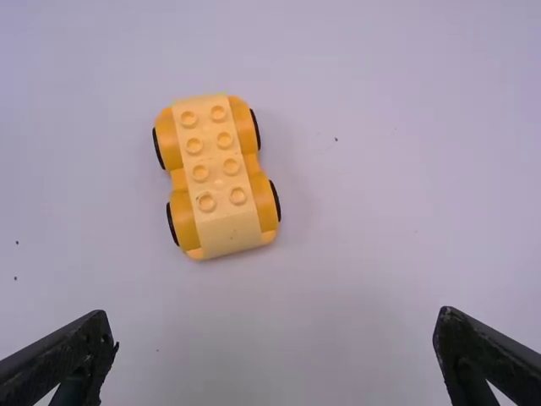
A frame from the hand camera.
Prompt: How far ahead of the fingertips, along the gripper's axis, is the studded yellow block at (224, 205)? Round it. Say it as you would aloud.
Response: Eight centimetres

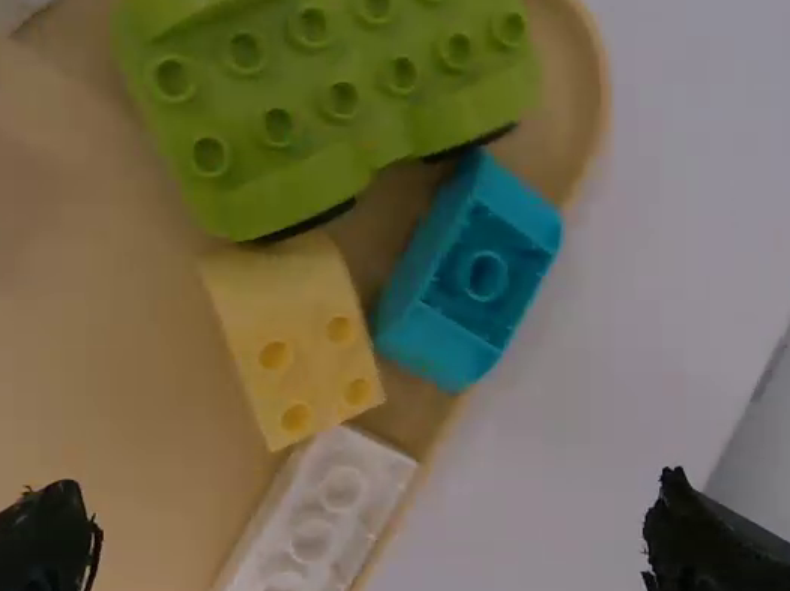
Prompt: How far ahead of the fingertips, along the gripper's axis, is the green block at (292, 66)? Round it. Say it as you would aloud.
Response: Seven centimetres

